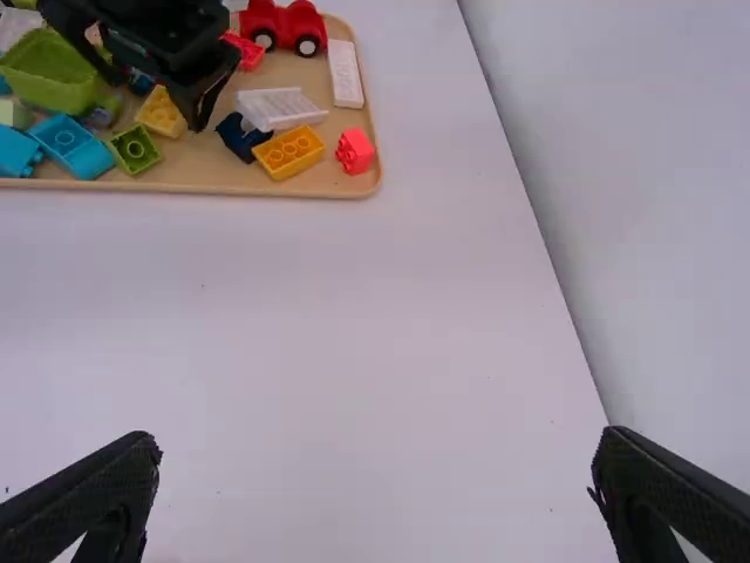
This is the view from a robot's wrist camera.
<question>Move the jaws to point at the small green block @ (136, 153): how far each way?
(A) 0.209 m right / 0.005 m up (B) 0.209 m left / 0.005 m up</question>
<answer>B</answer>
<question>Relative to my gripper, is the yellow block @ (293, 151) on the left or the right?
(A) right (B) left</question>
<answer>B</answer>
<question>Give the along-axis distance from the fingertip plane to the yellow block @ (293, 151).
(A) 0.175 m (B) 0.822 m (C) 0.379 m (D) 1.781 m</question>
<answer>C</answer>
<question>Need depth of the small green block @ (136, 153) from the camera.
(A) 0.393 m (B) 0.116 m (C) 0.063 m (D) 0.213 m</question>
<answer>A</answer>
